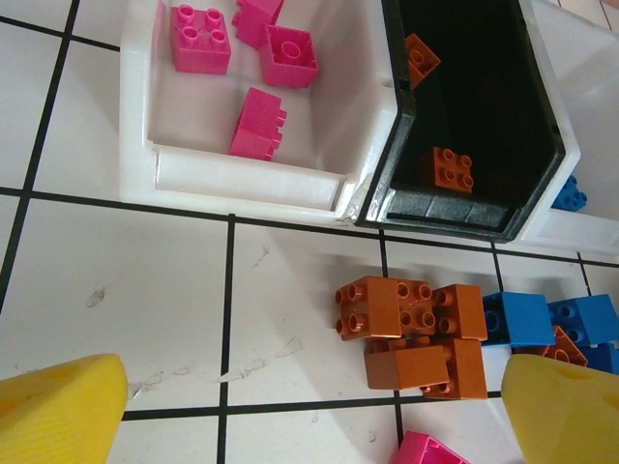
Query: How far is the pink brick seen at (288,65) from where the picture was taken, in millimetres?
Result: 248 mm from the camera.
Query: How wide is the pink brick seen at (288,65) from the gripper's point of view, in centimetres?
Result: It measures about 3.6 cm.
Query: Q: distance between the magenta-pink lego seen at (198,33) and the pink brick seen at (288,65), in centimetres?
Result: Looks like 5.8 cm.
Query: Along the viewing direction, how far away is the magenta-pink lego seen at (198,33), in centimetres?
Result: About 22.6 cm.
